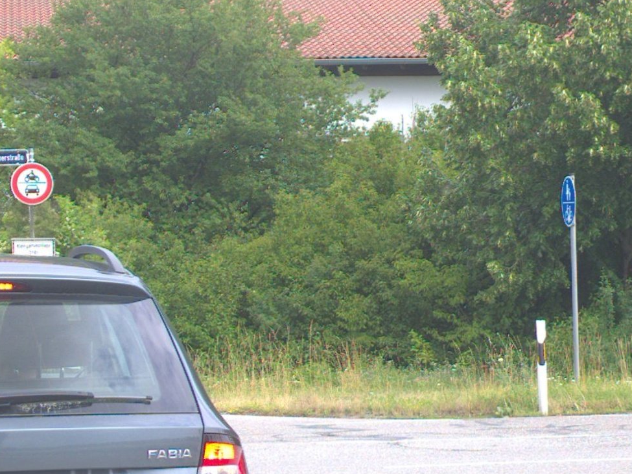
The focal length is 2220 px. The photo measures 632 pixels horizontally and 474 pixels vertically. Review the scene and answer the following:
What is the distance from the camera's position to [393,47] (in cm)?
4900

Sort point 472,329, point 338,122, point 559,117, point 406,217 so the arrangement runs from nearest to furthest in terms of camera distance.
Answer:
point 559,117
point 472,329
point 406,217
point 338,122

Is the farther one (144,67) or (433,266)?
(144,67)

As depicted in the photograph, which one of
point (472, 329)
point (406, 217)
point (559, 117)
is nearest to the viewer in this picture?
point (559, 117)

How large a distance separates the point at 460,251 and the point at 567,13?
4.15 metres

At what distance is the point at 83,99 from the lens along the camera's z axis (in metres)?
39.5

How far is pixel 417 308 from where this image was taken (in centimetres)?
3422

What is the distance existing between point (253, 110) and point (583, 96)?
8.33 meters

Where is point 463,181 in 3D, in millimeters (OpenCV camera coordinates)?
(2349, -869, 35374)

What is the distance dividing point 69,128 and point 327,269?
5.60m

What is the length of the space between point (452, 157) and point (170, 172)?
6430 mm

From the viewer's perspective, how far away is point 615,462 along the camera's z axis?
16.3 meters

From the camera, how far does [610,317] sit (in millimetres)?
31849

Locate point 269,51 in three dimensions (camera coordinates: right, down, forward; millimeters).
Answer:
(-780, -3131, 37844)

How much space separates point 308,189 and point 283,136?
1.02 m

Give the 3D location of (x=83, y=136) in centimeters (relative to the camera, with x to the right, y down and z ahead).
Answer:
(-398, -171, 3834)

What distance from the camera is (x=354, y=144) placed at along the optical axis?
135ft

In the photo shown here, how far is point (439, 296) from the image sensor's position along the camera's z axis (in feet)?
112

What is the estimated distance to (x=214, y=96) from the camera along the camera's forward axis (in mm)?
39343

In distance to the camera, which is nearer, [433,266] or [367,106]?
[433,266]

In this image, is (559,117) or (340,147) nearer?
(559,117)

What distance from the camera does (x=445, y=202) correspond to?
1294 inches

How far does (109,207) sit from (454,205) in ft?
18.6
